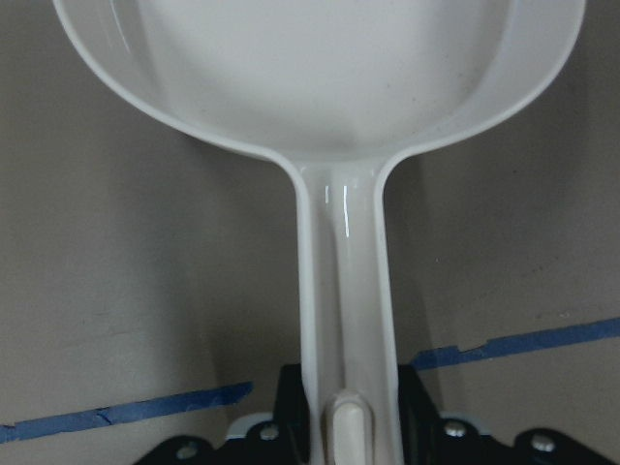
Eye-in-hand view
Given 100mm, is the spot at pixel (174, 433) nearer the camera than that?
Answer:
no
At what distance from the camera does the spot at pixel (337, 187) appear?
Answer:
171mm from the camera.
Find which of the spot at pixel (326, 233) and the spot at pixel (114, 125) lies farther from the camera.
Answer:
The spot at pixel (114, 125).
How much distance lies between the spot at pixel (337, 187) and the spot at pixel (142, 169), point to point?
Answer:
I'd say 118mm.
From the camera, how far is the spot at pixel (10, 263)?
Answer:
237mm or so.
